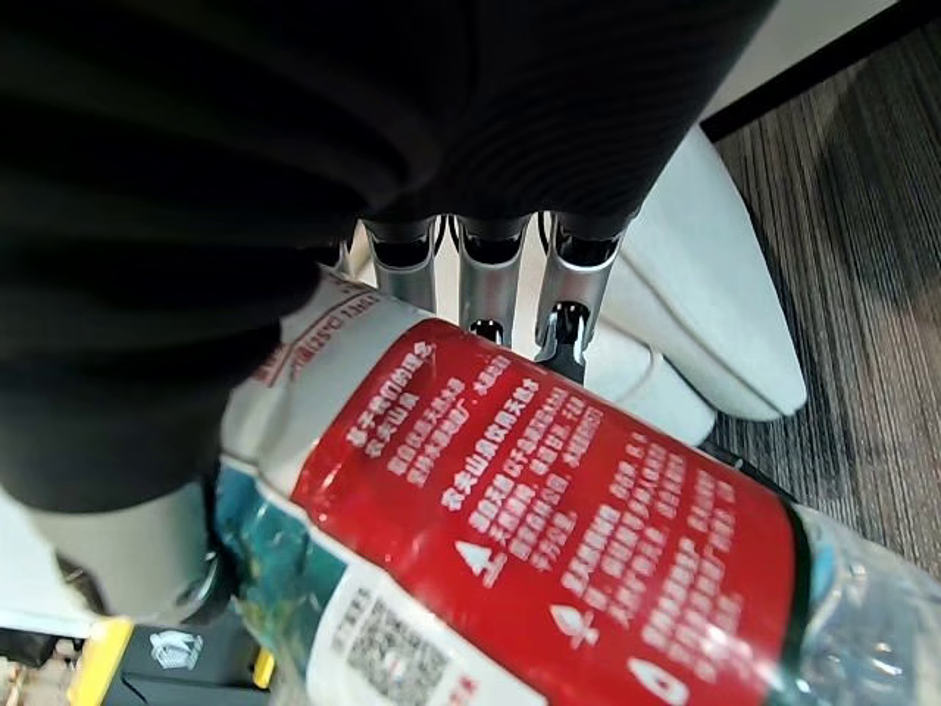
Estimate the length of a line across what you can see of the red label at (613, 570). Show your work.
Actual size: about 7.5 cm
Opposite edges: (335, 420), (778, 660)
Apparent size = sqrt((778 - 335)^2 + (660 - 420)^2) = 504 px
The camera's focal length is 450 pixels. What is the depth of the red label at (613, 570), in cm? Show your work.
Depth = focal length * actual size / apparent size = 450 * 7.5 / 504 = 6.7 cm
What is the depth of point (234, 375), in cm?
6.0
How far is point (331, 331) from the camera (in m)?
0.085
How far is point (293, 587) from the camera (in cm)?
6.8
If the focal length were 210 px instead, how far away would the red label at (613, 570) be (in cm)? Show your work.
Depth = focal length * actual size / apparent size = 210 * 7.5 / 504 = 3.1 cm
